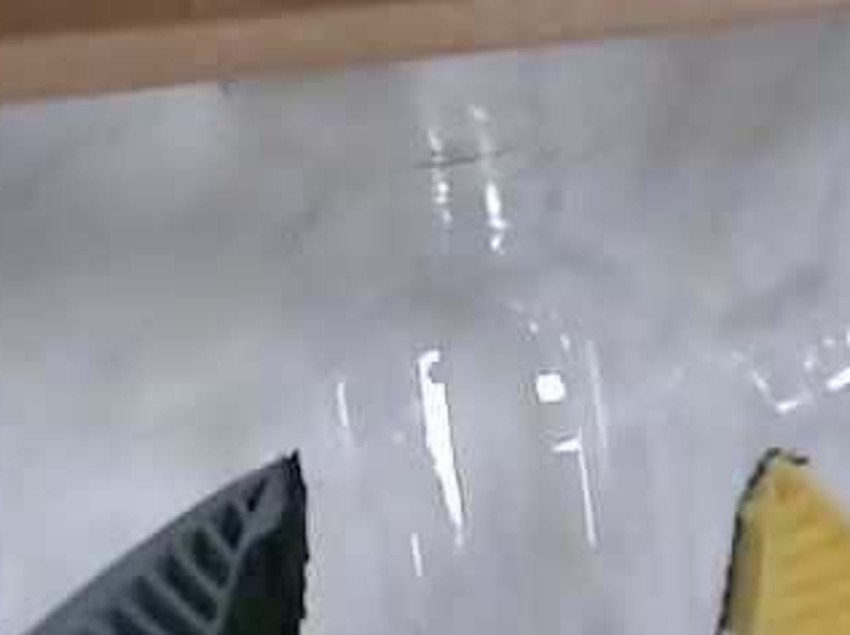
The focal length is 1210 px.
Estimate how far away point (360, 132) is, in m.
0.151
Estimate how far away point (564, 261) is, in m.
0.156
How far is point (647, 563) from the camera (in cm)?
16.5
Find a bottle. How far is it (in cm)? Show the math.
Pixel: (492, 550)
Edges: (330, 508), (652, 494)
Size in pixels = √((652 − 330)² + (508 − 494)²) = 322 px
Real size ≈ 4.3 cm
Distance from the camera = focal length × real size / size in pixels = 1210 × 4.3 / 322 = 16.2 cm
